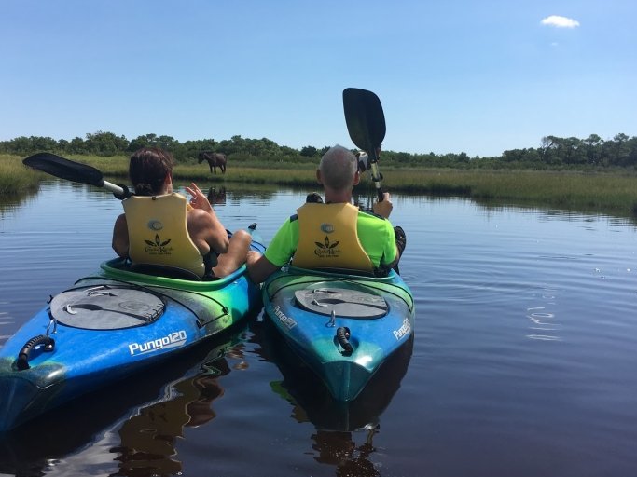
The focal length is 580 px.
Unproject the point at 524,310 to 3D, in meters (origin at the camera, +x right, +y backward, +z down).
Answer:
(2.25, -6.54, 0.79)

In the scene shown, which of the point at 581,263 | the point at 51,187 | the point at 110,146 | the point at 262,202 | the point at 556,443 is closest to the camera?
the point at 556,443

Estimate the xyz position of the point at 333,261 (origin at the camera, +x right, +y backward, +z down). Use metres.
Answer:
(0.12, -4.94, 0.19)

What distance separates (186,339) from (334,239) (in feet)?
4.72

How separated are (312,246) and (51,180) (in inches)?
1283

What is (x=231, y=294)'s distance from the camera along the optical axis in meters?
5.19

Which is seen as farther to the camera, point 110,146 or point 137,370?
point 110,146

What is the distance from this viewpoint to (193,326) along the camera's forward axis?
436 centimetres

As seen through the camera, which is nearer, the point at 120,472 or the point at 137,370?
the point at 120,472

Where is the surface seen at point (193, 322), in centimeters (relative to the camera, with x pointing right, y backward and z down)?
(-95, -438, 64)

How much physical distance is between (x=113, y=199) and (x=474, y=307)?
1555cm

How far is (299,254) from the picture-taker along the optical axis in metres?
4.99

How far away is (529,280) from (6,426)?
269 inches

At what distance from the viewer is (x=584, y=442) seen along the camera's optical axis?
3.44m

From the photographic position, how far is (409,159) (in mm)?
69357

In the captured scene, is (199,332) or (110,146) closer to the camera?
(199,332)

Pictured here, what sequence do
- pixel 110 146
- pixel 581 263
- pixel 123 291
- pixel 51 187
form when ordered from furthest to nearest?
pixel 110 146, pixel 51 187, pixel 581 263, pixel 123 291

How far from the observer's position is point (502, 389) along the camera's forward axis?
4.21 meters

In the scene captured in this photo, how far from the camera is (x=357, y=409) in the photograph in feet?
12.2

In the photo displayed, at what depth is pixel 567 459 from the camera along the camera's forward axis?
322 cm

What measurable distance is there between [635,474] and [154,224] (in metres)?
3.51

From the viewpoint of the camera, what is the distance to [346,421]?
139 inches

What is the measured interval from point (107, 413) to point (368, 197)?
21.8 meters
